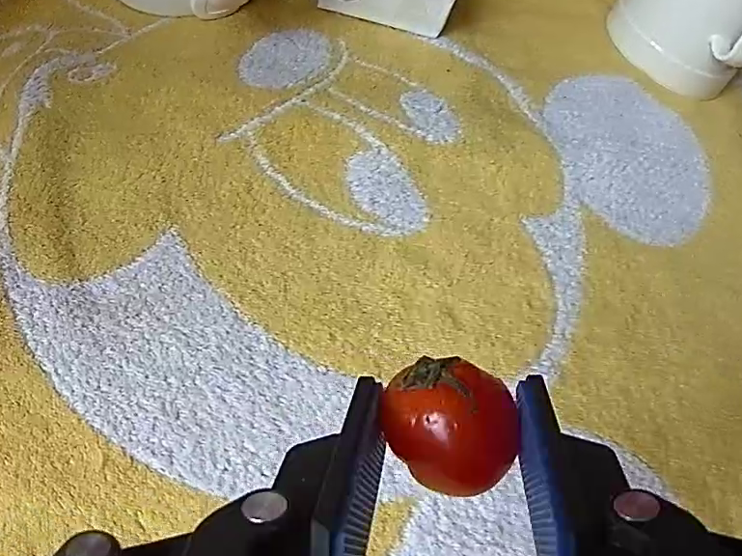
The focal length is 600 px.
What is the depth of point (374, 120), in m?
0.34
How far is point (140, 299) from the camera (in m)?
0.25
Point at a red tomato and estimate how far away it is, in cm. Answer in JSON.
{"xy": [447, 417], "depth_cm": 11.1}
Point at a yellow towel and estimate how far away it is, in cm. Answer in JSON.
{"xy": [109, 256], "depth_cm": 25.3}
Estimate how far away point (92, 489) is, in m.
0.19
